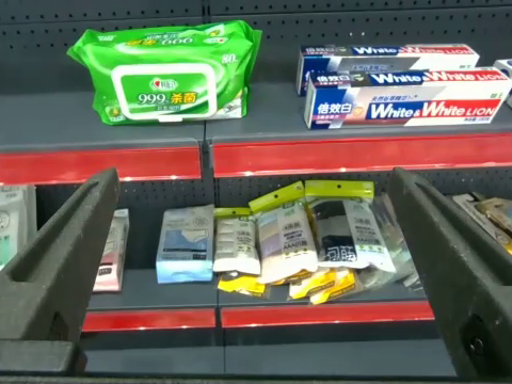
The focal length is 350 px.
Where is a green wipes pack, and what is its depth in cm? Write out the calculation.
Pixel: (170, 70)
Edges: (92, 77), (252, 68)
Span in pixels = √((252 − 92)² + (77 − 68)²) = 160 px
Actual span ≈ 18.4 cm
Depth = focal length × actual span / span in pixels = 350 × 18.4 / 160 = 40.2 cm
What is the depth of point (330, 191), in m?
0.836
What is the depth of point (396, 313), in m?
0.728
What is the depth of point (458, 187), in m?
0.905
